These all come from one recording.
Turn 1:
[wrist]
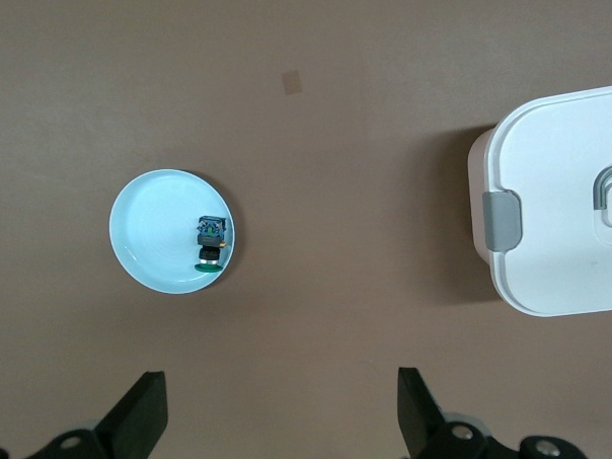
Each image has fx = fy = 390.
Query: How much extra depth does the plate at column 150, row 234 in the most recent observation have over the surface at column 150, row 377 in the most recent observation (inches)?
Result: 17.8 in
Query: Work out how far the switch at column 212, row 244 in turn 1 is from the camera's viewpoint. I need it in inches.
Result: 21.9 in
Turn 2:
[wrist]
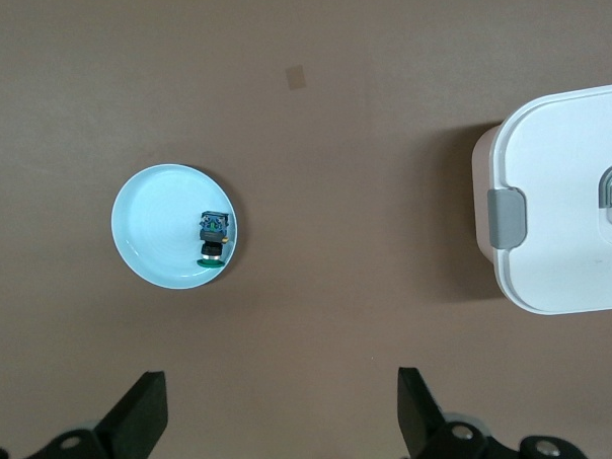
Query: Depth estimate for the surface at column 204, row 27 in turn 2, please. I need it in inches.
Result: 20.9 in
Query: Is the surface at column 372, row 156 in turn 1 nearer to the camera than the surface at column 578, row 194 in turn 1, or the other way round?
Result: the surface at column 578, row 194 in turn 1
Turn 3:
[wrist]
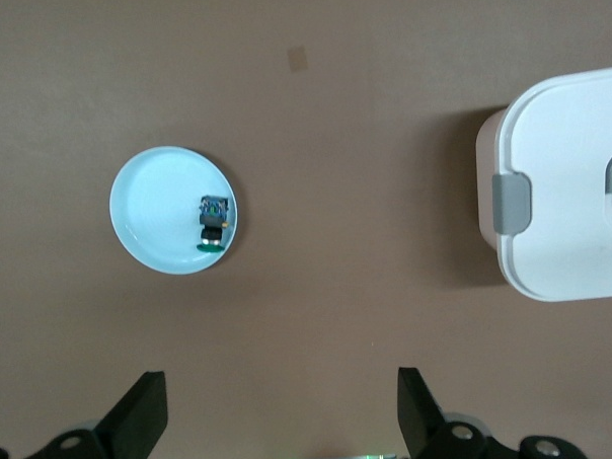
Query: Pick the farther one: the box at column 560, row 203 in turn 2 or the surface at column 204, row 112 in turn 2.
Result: the surface at column 204, row 112 in turn 2
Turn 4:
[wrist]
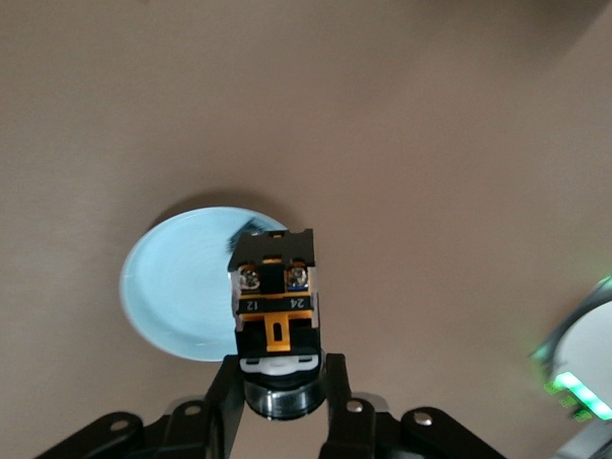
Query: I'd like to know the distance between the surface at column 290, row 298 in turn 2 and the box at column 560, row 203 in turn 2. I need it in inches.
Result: 14.7 in
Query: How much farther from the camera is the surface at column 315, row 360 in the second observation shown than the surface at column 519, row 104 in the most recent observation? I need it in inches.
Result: 9.0 in
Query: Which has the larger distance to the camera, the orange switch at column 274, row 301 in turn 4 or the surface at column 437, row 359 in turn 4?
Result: the surface at column 437, row 359 in turn 4
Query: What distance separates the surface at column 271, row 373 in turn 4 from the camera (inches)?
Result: 5.3 in
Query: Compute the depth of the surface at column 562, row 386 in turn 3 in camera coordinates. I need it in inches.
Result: 24.1 in
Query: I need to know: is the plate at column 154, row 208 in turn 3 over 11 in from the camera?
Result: yep
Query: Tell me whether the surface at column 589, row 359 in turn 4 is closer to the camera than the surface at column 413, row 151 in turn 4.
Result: nope
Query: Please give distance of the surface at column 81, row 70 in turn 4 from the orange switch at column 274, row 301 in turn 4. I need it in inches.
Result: 11.3 in
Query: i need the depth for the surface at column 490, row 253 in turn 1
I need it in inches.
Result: 16.8 in
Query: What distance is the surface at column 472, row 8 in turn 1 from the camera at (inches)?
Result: 20.1 in
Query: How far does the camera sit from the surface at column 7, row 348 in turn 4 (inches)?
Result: 15.9 in
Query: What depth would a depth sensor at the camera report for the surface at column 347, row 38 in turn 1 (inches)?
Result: 20.7 in
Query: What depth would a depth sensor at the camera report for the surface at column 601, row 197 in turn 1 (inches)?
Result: 15.9 in
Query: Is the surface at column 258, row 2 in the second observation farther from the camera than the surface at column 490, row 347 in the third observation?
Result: nope
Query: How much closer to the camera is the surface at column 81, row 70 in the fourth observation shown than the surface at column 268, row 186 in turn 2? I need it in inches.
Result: 10.2 in
